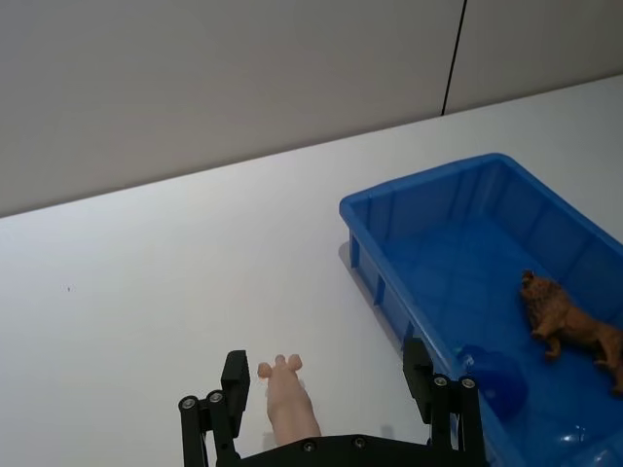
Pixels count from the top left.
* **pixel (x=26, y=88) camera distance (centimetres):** 36
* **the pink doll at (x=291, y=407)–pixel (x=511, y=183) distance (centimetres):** 28
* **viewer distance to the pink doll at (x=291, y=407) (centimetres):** 23
